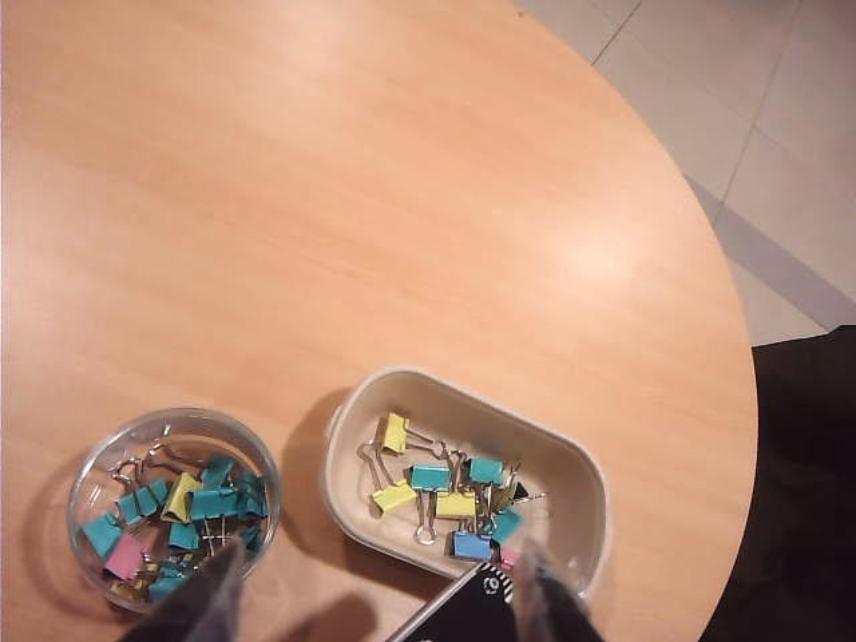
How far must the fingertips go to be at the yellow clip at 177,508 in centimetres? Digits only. 27.7
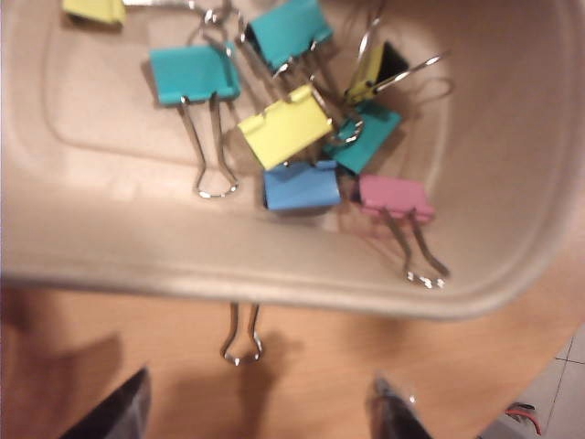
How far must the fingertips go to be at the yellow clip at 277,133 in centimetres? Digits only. 7.4
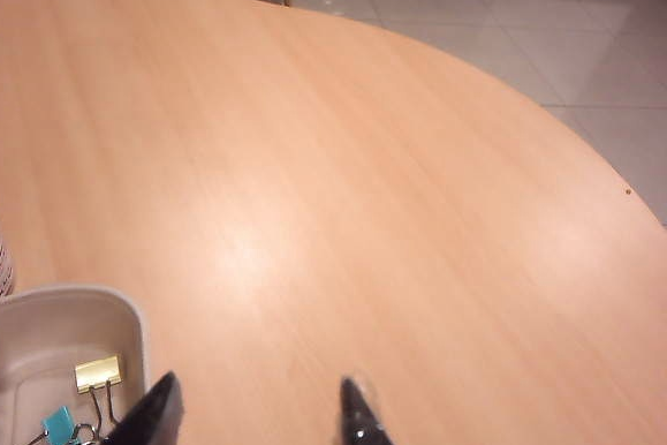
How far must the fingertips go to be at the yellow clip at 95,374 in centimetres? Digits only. 27.8
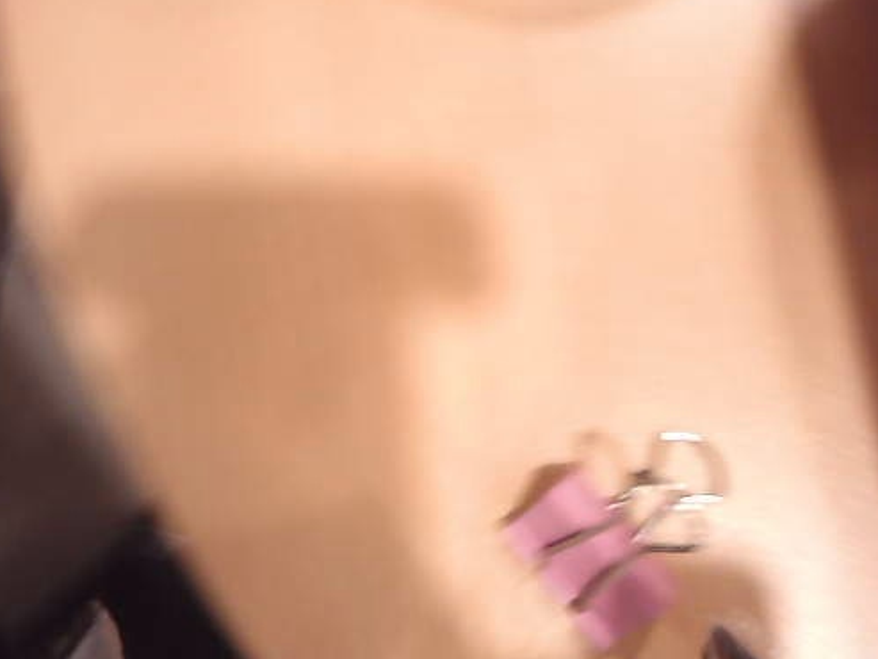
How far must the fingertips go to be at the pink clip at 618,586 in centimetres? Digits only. 5.7
